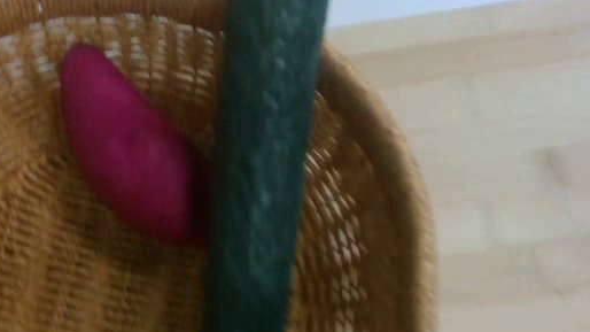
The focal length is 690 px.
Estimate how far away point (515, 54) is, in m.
0.379
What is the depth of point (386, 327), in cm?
26.8
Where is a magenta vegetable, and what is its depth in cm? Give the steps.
Position in the image: (132, 153)
Endpoints: (92, 189), (167, 120)
Apparent size = √((167 - 92)² + (189 - 120)²) = 102 px
Physical size ≈ 4.7 cm
Depth = focal length · physical size / apparent size = 690 · 4.7 / 102 = 31.8 cm
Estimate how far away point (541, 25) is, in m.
0.385
